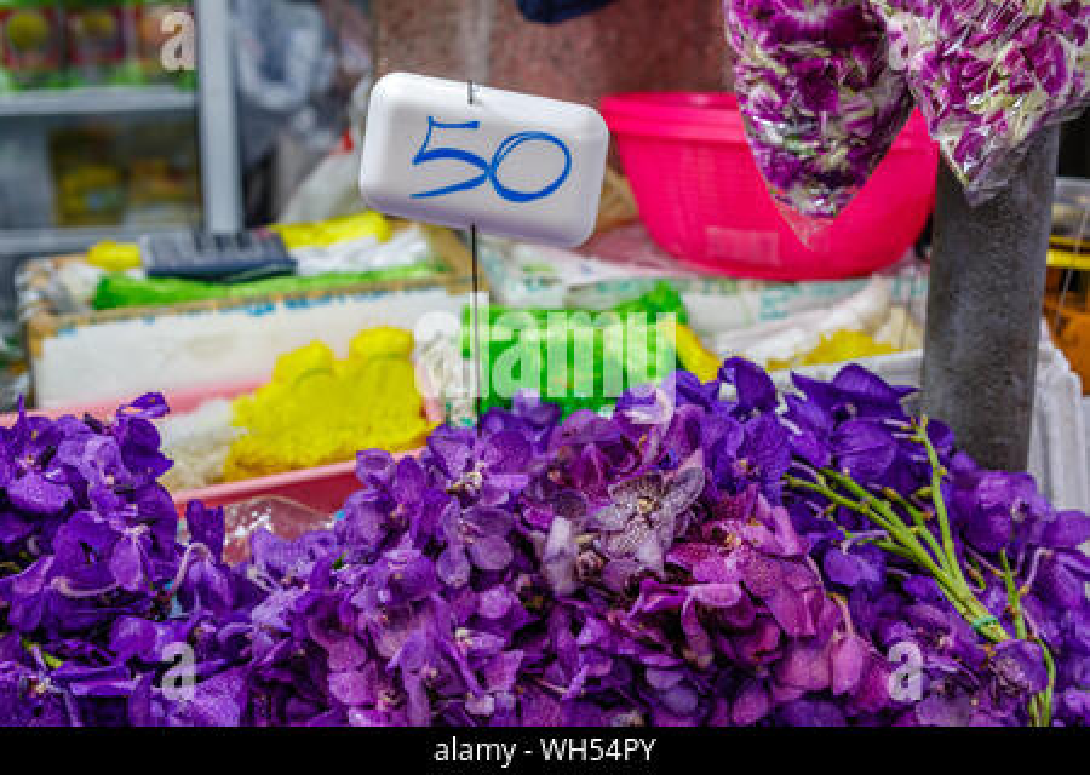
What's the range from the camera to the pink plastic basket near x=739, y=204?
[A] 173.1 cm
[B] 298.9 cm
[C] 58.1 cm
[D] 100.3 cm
[A] 173.1 cm
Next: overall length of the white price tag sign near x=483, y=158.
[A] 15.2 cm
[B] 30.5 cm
[A] 15.2 cm
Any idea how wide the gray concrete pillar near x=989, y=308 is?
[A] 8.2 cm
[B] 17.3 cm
[A] 8.2 cm
